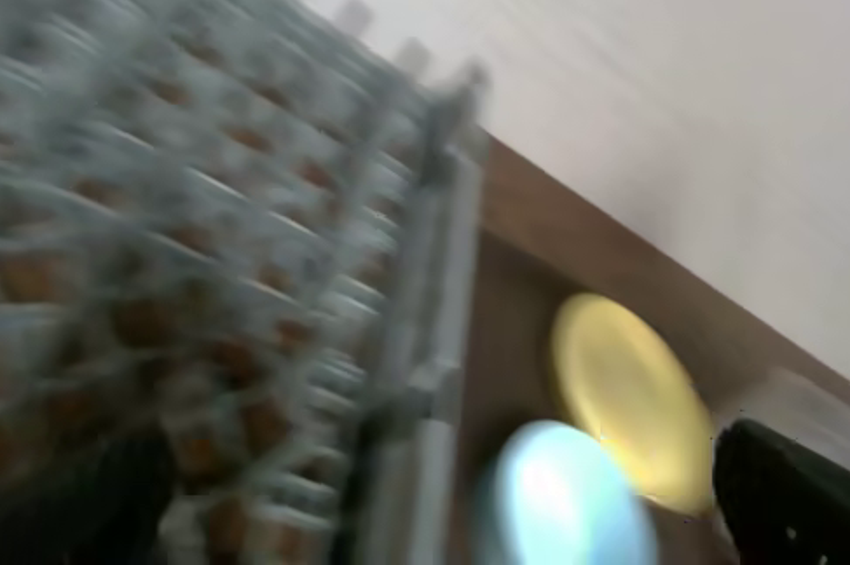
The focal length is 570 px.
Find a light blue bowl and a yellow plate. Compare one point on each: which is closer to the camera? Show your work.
Light blue bowl: at (562, 513), depth ≈ 39.5 cm
Yellow plate: at (632, 401), depth ≈ 51.2 cm
Comparison: 39.5 < 51.2
Closer to the camera: light blue bowl
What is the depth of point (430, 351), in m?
0.289
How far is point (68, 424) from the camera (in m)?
0.252
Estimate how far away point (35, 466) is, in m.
0.236
